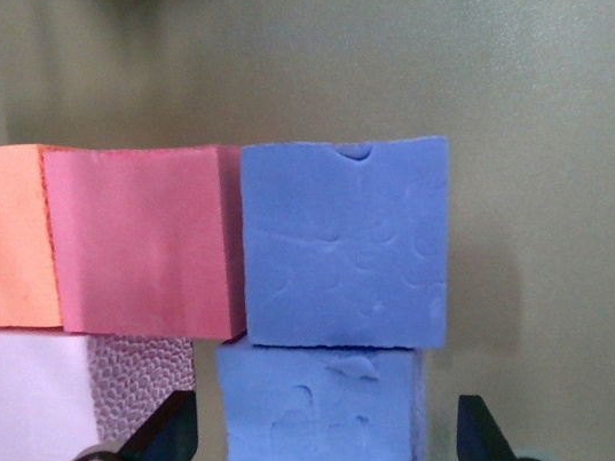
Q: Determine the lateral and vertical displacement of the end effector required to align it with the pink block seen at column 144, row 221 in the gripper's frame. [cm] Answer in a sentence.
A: The horizontal and vertical correction to target the pink block seen at column 144, row 221 is 5.4 cm to the left and 7.3 cm up.
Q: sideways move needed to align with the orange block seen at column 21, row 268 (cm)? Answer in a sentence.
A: In the left-right direction, the orange block seen at column 21, row 268 is displaced from the claw by 9.9 cm to the left.
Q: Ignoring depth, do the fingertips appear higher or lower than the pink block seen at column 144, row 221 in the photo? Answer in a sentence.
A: In the photo, the fingertips appear lower than the pink block seen at column 144, row 221.
